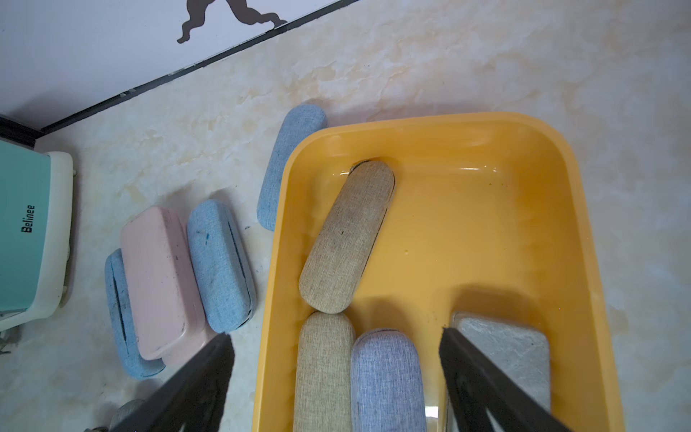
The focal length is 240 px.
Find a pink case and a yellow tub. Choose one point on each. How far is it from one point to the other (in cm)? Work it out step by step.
Pink case: at (174, 332), depth ≈ 26.5 cm
Yellow tub: at (483, 246), depth ≈ 24.9 cm
Offset in the image plane ≈ 34.2 cm
Depth offset = 26.5 − 24.9 = 1.6 cm
Total distance = √(offset in the image plane² + depth offset²) = √(34.2² + 1.6²) = 34.2 cm
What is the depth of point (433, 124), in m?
0.232
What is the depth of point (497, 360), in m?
0.199
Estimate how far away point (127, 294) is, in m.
0.298
